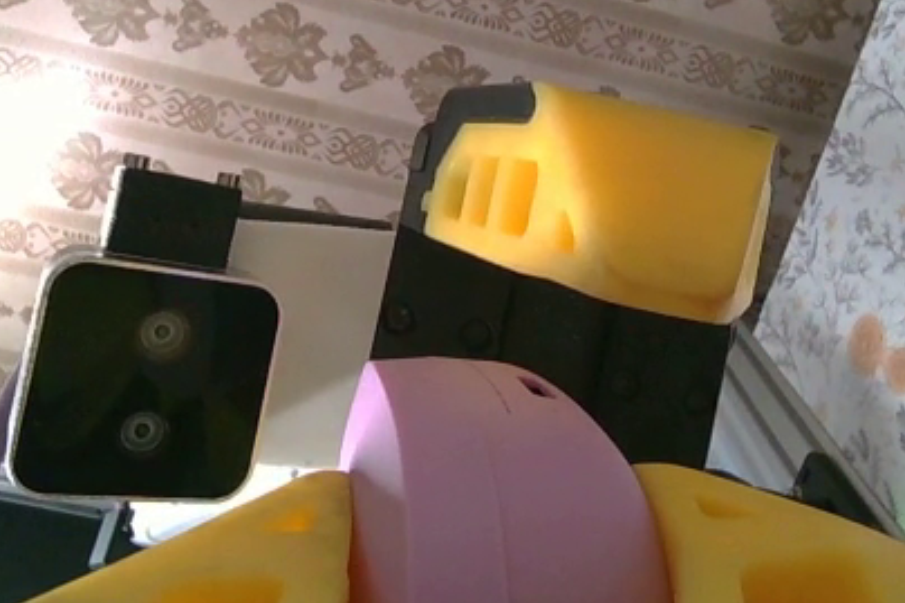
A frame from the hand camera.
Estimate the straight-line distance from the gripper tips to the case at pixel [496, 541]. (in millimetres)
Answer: 23 mm
